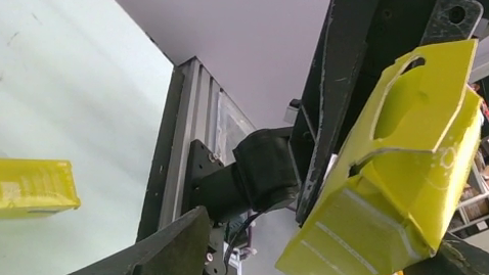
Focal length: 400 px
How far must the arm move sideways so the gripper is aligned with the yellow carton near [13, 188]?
Around 7.2 inches left.

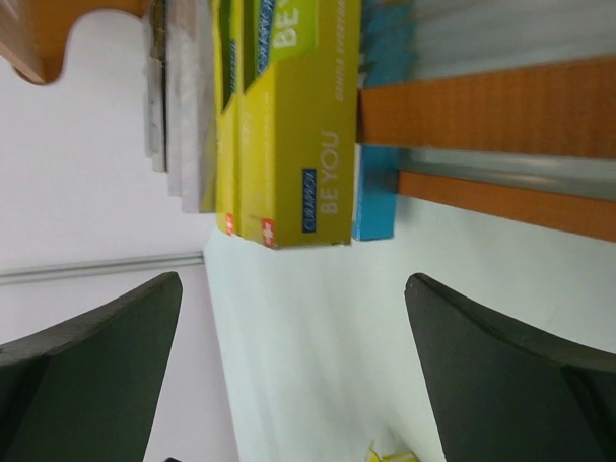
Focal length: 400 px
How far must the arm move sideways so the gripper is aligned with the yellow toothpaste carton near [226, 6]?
Around 1.2 inches left.

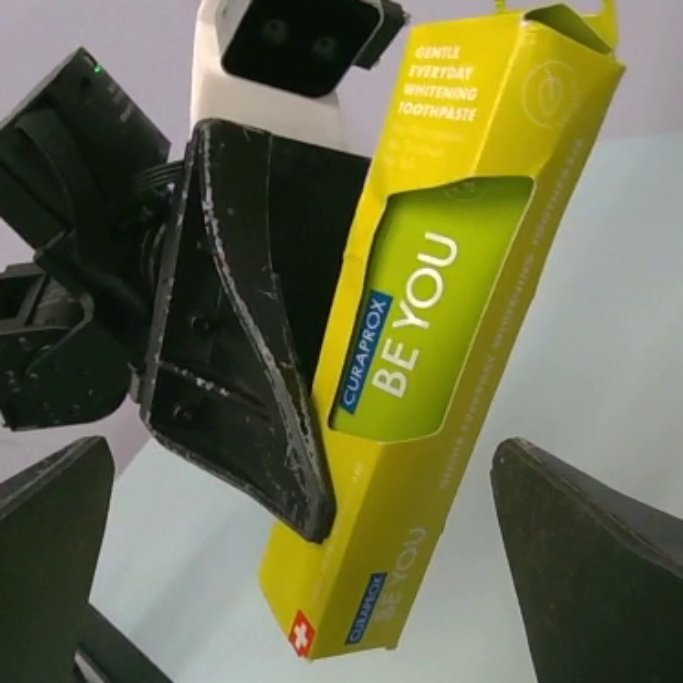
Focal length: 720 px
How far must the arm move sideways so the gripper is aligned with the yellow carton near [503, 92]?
Around 1.6 inches right.

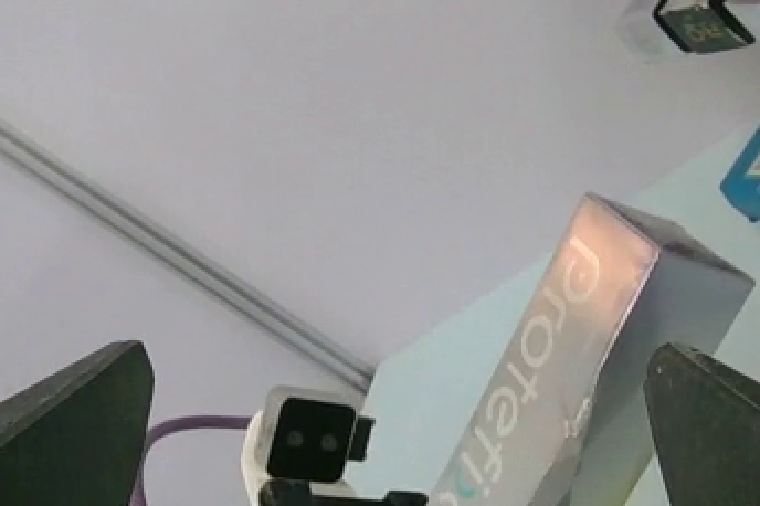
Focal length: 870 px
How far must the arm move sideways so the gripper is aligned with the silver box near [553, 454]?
Around 1.8 inches right.

